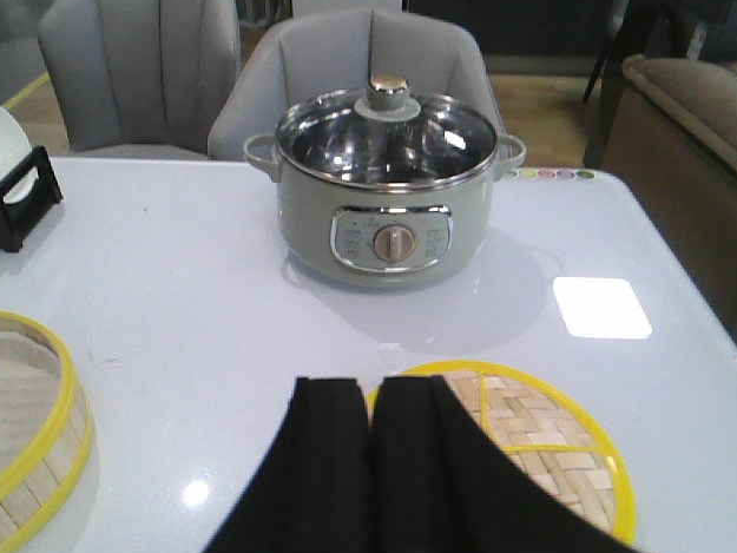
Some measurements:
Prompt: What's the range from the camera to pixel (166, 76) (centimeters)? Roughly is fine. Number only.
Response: 142

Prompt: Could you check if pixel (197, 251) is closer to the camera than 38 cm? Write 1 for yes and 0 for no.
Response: 0

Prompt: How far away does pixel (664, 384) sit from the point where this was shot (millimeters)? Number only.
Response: 549

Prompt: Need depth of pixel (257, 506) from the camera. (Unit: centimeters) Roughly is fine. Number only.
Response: 8

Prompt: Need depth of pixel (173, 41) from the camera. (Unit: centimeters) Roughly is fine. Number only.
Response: 137

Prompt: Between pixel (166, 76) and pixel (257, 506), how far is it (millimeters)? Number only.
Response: 1516

